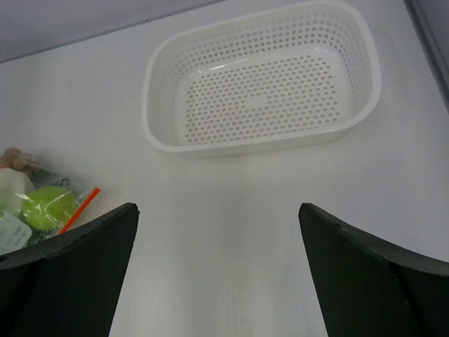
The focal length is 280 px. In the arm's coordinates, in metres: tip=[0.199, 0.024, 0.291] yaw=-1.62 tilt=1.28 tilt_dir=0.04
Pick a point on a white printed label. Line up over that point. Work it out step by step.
White printed label: pixel (15, 232)
Going straight down, the gripper lands at: (269, 257)
Error right in the image ≈ -0.398 m
Error up in the image ≈ 0.036 m
Image right, in the arm's axes = (cos(yaw), sin(yaw)) = (cos(-1.62), sin(-1.62)) = (-0.049, -0.999)
Image up, in the arm's axes = (-sin(yaw), cos(yaw)) = (0.999, -0.049)
Move = error right × image right + error up × image up = -0.398 × (-0.049, -0.999) + 0.036 × (0.999, -0.049) = (0.055, 0.396) m
New position = tip + move = (0.199, 0.024) + (0.055, 0.396) = (0.254, 0.420) m
Distance to move = √(0.055² + 0.396²) = 0.400 m
Already lined up (within 0.02 m)? 0.400 ≥ 0.02, so no
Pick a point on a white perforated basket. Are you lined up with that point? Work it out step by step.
White perforated basket: pixel (283, 77)
Going straight down, the gripper lands at: (269, 257)
Error right in the image ≈ 0.044 m
Error up in the image ≈ 0.309 m
Image right, in the arm's axes = (cos(yaw), sin(yaw)) = (cos(-1.62), sin(-1.62)) = (-0.049, -0.999)
Image up, in the arm's axes = (-sin(yaw), cos(yaw)) = (0.999, -0.049)
Move = error right × image right + error up × image up = 0.044 × (-0.049, -0.999) + 0.309 × (0.999, -0.049) = (0.307, -0.059) m
New position = tip + move = (0.199, 0.024) + (0.307, -0.059) = (0.506, -0.035) m
Distance to move = √(0.307² + (-0.059)²) = 0.313 m
Lined up (within 0.02 m)? 0.313 ≥ 0.02, so no
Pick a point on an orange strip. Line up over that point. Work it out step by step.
Orange strip: pixel (95, 191)
Going straight down, the gripper lands at: (269, 257)
Error right in the image ≈ -0.289 m
Error up in the image ≈ 0.110 m
Image right, in the arm's axes = (cos(yaw), sin(yaw)) = (cos(-1.62), sin(-1.62)) = (-0.049, -0.999)
Image up, in the arm's axes = (-sin(yaw), cos(yaw)) = (0.999, -0.049)
Move = error right × image right + error up × image up = -0.289 × (-0.049, -0.999) + 0.110 × (0.999, -0.049) = (0.124, 0.283) m
New position = tip + move = (0.199, 0.024) + (0.124, 0.283) = (0.323, 0.307) m
Distance to move = √(0.124² + 0.283²) = 0.309 m
Already lined up (within 0.02 m)? 0.309 ≥ 0.02, so no
